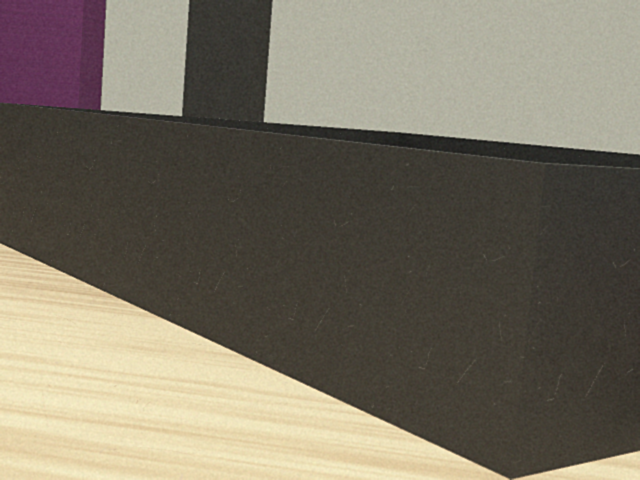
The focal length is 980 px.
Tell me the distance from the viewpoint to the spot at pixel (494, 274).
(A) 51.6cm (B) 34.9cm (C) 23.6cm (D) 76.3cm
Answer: (C)
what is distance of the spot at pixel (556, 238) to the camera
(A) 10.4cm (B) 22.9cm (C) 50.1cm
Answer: (B)
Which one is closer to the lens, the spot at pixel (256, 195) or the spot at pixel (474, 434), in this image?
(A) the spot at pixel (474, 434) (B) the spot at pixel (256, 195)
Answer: (A)
